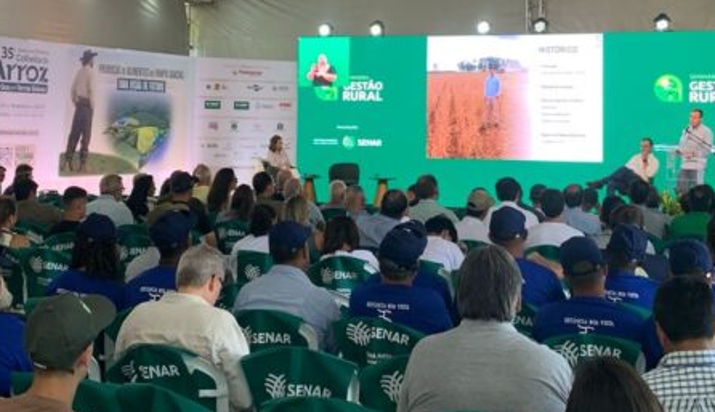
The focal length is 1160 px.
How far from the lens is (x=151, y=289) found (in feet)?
17.6

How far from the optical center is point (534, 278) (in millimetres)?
5628

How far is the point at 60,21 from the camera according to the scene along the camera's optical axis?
52.3 ft

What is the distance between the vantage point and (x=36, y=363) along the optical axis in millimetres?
2898

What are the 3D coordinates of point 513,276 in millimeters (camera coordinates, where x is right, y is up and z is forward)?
(489, -221, 3622)

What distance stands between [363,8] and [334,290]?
12.4m

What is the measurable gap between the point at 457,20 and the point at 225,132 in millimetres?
3883

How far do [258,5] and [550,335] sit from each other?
48.6ft

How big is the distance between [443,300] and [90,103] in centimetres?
1121

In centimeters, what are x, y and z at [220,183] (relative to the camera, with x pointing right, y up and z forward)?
(-110, 18, 931)

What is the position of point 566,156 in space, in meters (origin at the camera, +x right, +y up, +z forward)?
(2.78, 0.66, 15.39)

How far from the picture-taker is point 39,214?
9.05 m

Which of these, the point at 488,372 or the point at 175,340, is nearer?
the point at 488,372

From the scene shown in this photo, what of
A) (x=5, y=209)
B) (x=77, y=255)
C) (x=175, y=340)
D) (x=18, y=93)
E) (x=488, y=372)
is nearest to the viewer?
(x=488, y=372)

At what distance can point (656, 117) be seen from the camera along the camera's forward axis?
14934mm

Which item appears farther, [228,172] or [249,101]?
[249,101]

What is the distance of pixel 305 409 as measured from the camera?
3.17 metres

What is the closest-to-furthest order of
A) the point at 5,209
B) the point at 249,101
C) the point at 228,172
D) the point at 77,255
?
the point at 77,255 → the point at 5,209 → the point at 228,172 → the point at 249,101

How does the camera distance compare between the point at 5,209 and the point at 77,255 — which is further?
the point at 5,209

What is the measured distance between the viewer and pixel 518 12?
17.2m

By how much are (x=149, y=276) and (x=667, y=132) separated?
10.8 meters

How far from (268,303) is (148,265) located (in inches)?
49.3

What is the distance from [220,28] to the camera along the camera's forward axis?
61.8 ft
